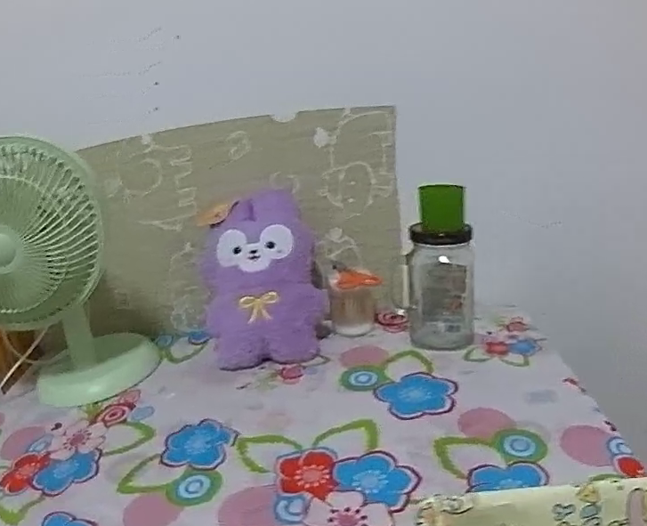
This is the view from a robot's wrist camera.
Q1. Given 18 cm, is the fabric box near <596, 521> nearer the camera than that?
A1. No

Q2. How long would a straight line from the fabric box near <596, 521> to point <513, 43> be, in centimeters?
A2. 62.4 cm

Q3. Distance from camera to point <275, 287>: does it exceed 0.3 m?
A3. Yes

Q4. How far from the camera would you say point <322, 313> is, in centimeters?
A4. 65.5 cm

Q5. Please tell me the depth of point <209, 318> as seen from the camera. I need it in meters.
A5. 0.649 m

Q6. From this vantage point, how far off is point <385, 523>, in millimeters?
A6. 363 mm

